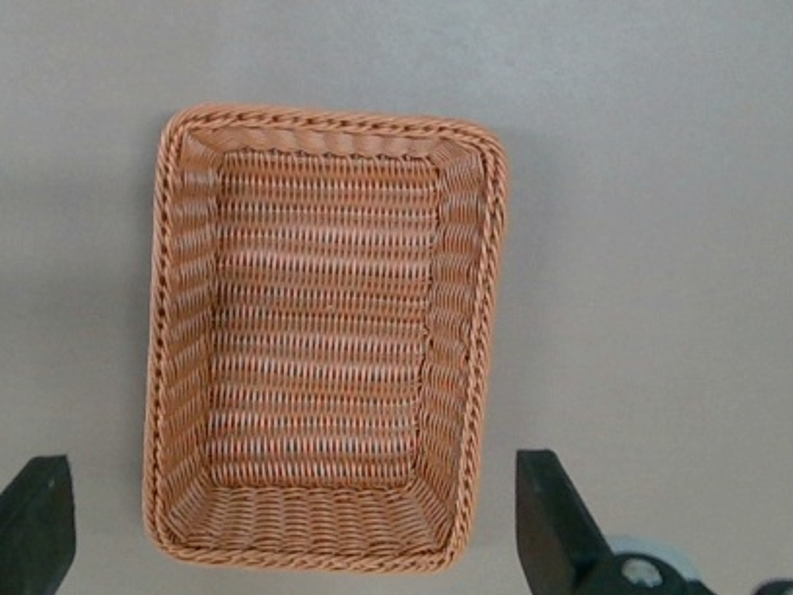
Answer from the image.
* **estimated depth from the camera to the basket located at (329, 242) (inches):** 23.1
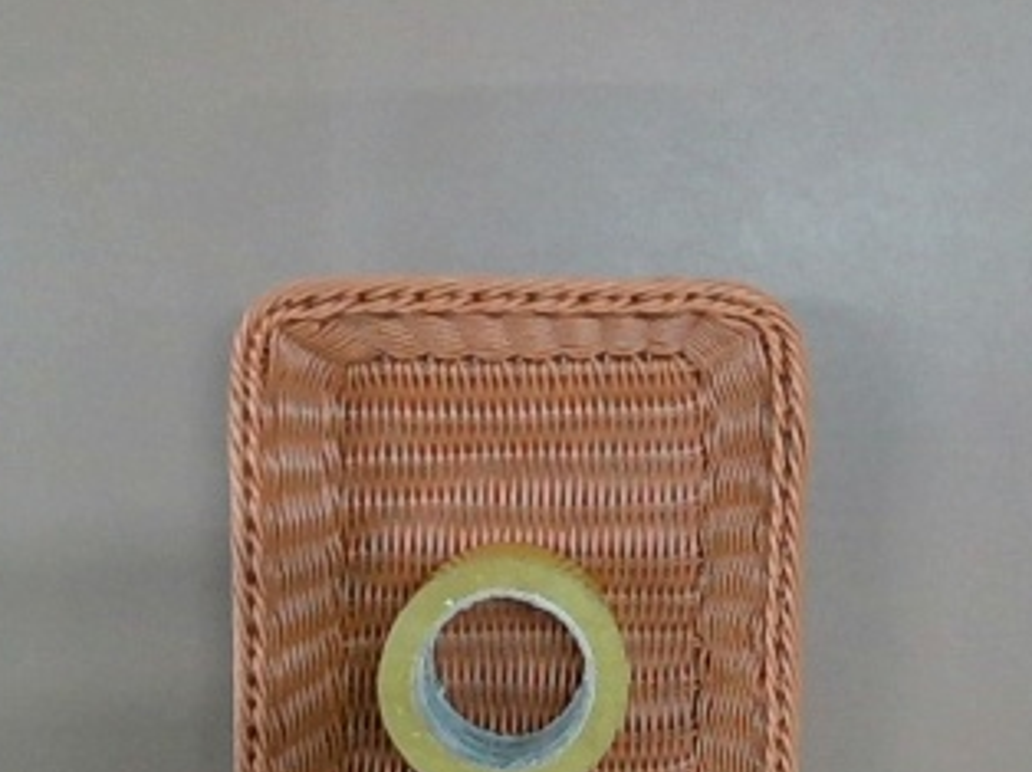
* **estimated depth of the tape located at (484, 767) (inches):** 22.7
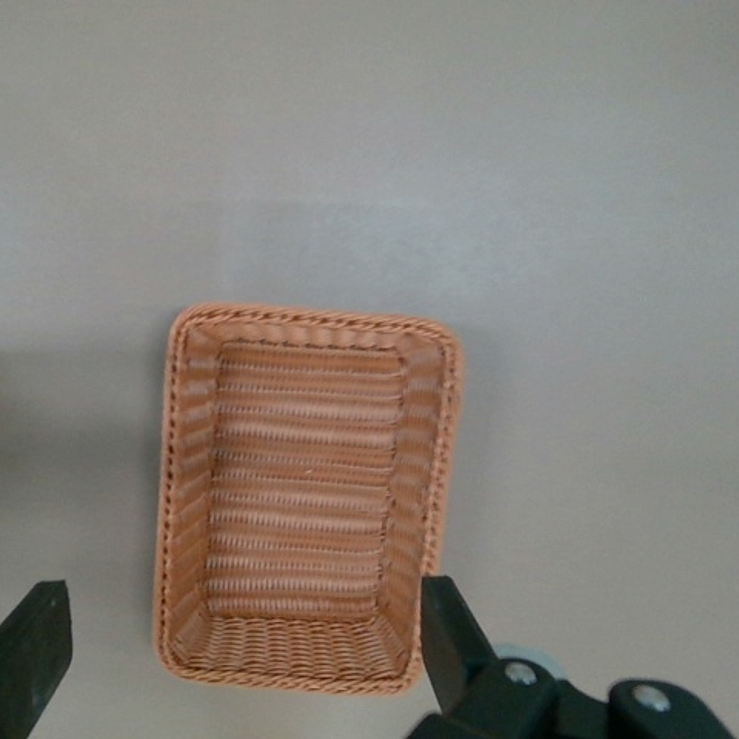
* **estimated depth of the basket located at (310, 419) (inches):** 22.0
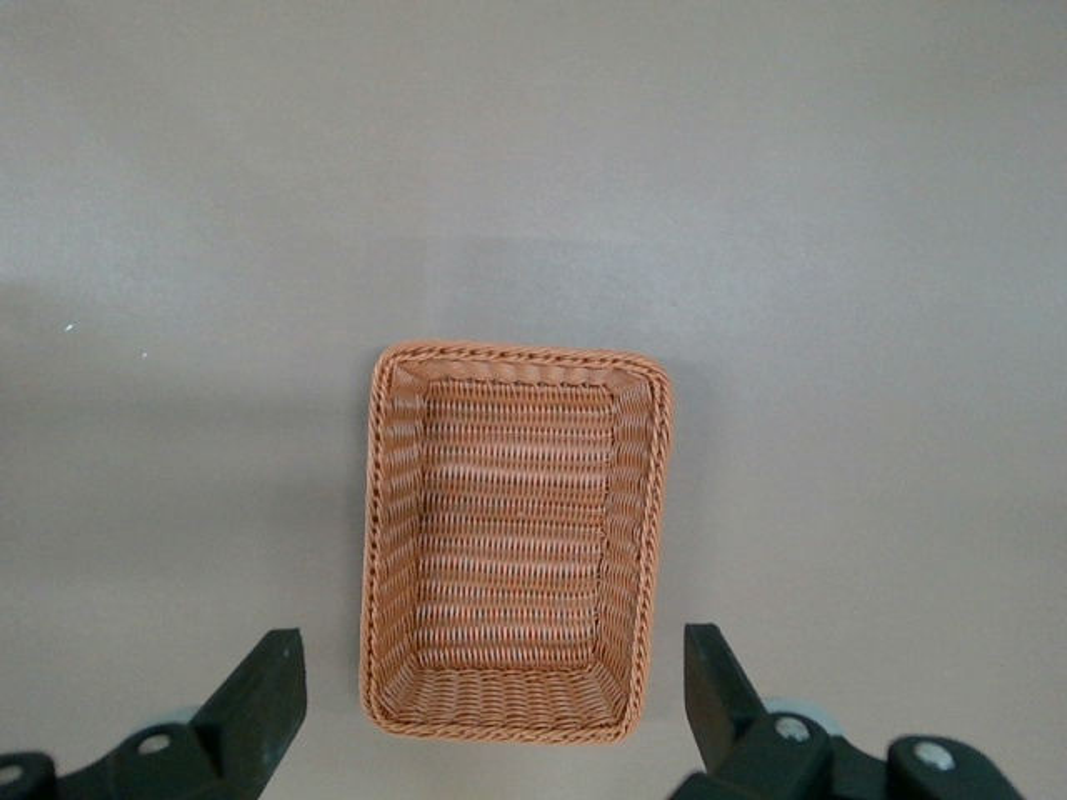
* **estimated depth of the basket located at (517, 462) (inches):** 23.1
